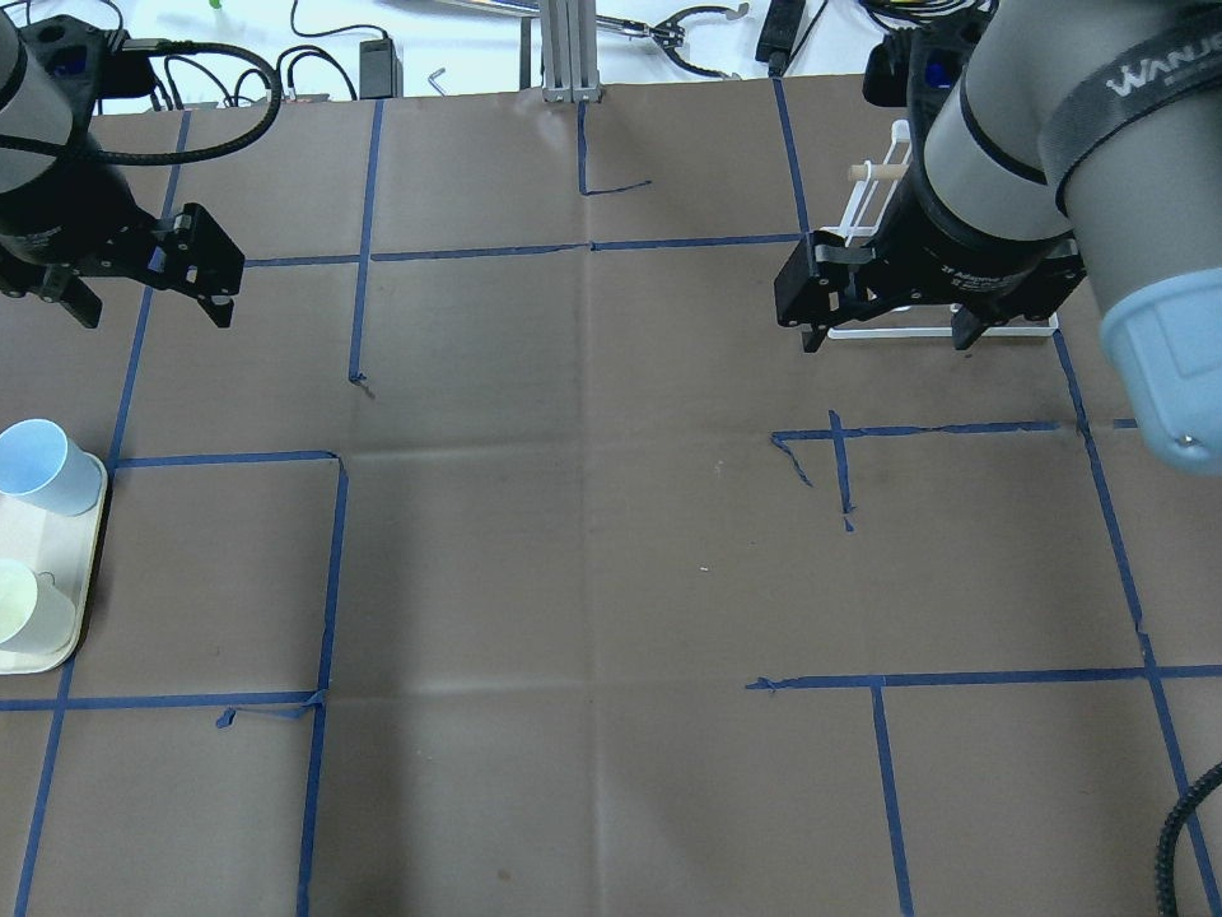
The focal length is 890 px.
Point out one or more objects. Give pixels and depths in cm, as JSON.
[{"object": "black power adapter", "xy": [381, 71], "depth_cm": 120.3}, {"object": "aluminium frame post", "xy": [572, 74], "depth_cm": 103.2}]
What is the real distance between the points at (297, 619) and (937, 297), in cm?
63.1
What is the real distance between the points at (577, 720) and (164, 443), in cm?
50.3
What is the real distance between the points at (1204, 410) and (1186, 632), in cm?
67.1
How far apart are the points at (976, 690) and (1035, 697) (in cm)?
5.0
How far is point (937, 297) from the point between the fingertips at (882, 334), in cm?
12.3
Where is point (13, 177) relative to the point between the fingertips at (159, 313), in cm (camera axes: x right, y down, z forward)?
1.1, -3.6, -17.7
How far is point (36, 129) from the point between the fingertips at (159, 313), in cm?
19.4
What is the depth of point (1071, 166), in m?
0.278
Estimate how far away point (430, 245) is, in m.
0.993
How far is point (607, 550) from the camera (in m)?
0.838
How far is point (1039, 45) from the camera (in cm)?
28.8
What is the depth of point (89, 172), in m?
0.462
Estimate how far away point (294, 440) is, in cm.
90.5
